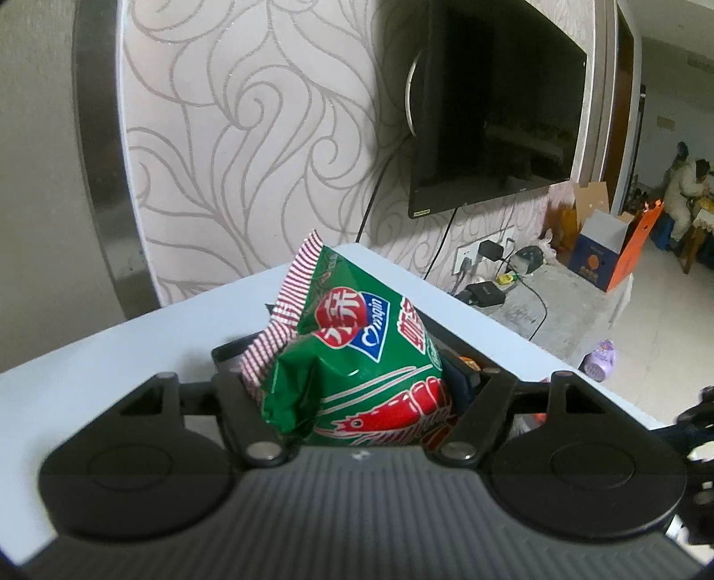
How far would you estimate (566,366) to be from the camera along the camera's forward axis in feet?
0.90

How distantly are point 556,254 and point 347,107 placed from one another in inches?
45.51

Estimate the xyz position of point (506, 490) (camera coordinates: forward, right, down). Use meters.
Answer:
(0.046, 0.026, 0.039)

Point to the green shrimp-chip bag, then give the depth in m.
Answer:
(357, 357), 0.101 m

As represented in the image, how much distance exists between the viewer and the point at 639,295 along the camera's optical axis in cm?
185.5

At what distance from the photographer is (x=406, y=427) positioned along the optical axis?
100 millimetres

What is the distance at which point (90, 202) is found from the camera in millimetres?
282

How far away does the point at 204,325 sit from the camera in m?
0.31

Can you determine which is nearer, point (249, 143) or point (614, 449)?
point (614, 449)

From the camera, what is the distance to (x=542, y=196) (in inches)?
45.64

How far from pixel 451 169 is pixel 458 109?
0.12 m

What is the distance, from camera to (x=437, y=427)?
103 millimetres

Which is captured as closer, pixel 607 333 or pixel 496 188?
pixel 496 188

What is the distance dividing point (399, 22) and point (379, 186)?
0.33 metres

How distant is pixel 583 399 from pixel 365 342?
0.232 ft

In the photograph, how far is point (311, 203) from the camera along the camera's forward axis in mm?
552

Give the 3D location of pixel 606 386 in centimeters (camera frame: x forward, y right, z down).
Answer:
(121.4, 118.0, 53.6)

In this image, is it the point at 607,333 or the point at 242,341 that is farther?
the point at 607,333
